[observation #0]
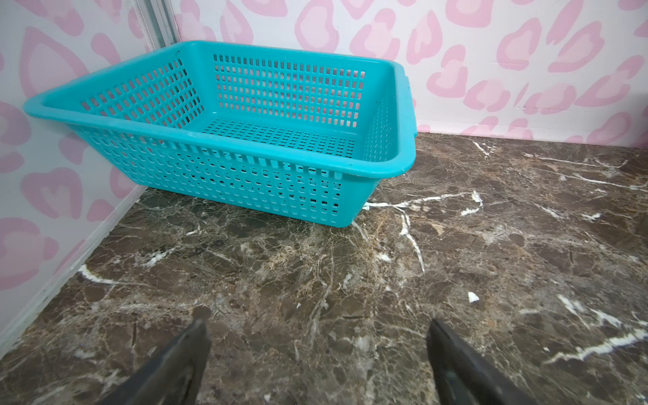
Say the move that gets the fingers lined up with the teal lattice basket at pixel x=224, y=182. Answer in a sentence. Shift it 89 millimeters left and 1 millimeter up.
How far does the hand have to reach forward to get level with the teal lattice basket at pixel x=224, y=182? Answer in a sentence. That'd be 152 millimeters.
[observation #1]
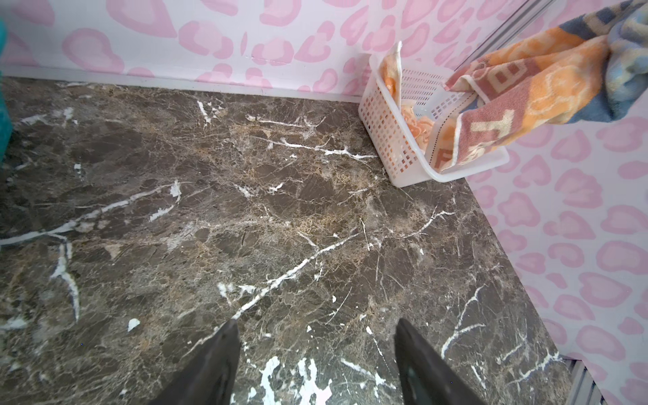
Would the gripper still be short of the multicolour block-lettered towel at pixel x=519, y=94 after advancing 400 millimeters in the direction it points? no
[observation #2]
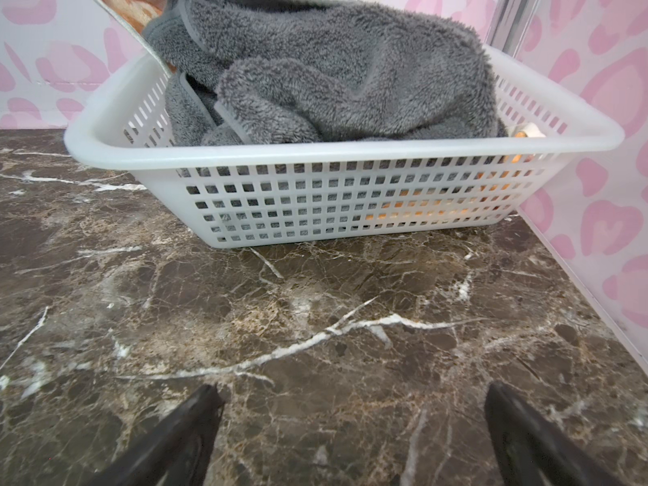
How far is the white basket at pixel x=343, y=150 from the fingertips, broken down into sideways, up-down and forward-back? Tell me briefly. About 2 millimeters left, 64 millimeters up and 91 millimeters forward.
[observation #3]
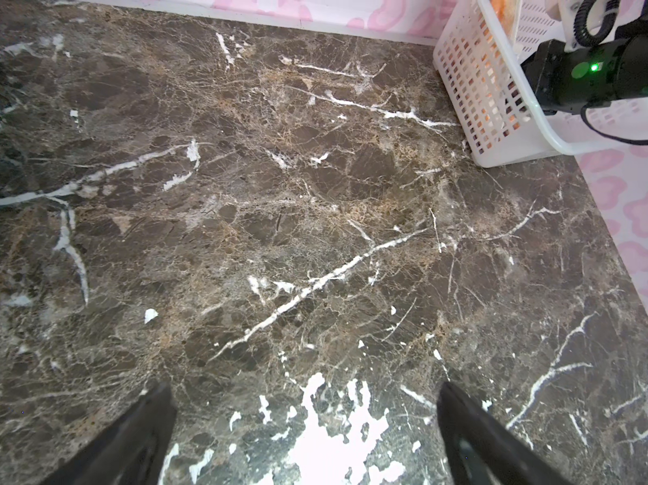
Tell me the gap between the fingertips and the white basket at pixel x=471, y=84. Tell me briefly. My estimate: 436 millimeters.
